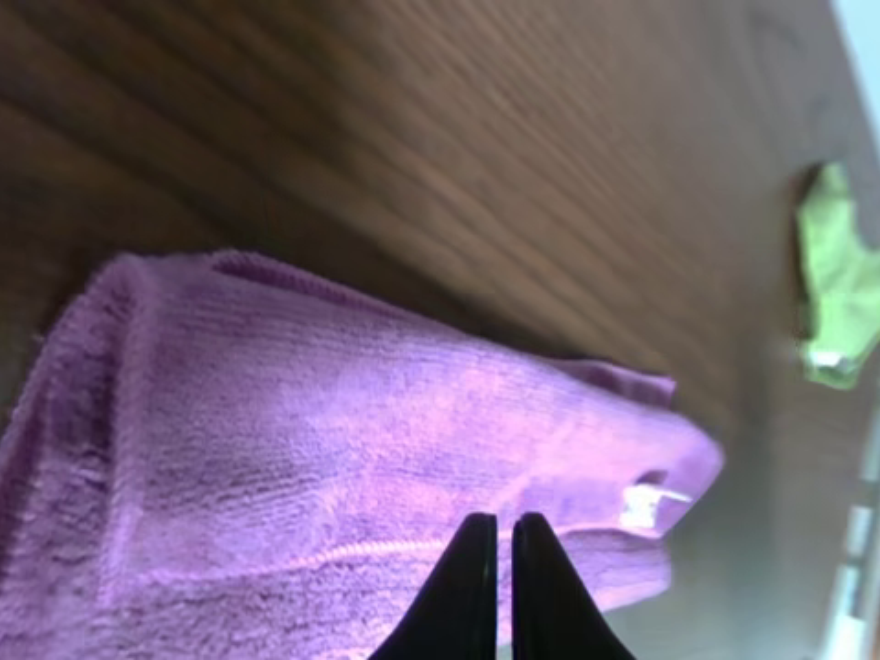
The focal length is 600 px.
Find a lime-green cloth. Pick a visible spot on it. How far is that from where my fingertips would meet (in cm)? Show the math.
Where the fingertips would meet: at (494, 541), depth ≈ 9.5 cm
Lime-green cloth: at (851, 274), depth ≈ 52.6 cm
Forward = object depth − fingertip depth = 52.6 − 9.5 = 43.1 cm
Right of the fingertips ≈ 31.3 cm
Down from the fingertips ≈ -8.4 cm
Total distance = √(forward² + right² + down²) = √(43.1² + 31.3² + (-8.4)²) = 53.9 cm
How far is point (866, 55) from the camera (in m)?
0.544
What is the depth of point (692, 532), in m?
0.403
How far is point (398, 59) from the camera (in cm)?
17.8
